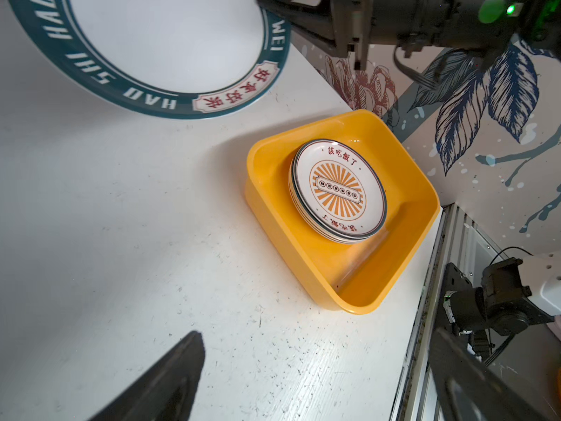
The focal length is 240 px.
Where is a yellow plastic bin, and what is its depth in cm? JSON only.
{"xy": [346, 275], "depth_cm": 37.1}
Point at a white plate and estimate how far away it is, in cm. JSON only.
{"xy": [178, 59], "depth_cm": 18.4}
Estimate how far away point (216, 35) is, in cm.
19.8
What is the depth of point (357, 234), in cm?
35.8
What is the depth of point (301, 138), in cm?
38.0
